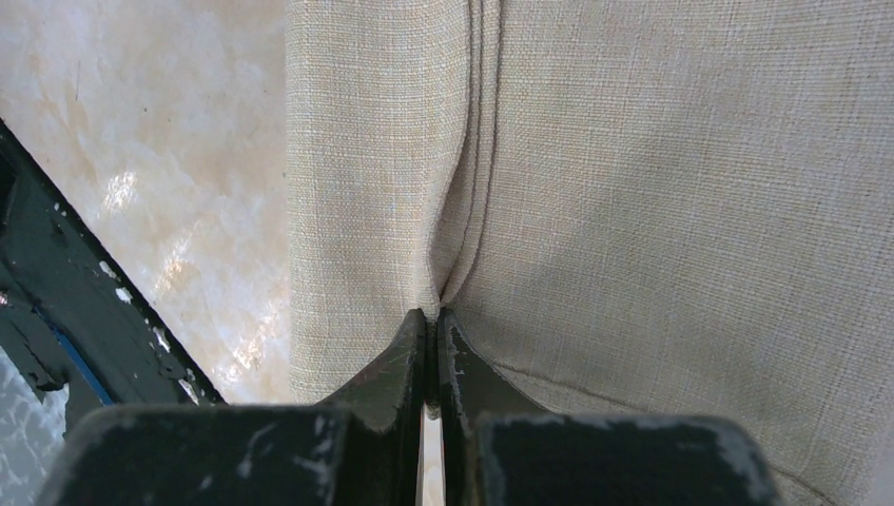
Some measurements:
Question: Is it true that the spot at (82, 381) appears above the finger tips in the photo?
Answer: no

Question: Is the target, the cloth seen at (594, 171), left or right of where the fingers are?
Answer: right

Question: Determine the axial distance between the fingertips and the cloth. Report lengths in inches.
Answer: 0.7

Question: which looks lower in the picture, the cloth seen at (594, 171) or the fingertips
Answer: the fingertips

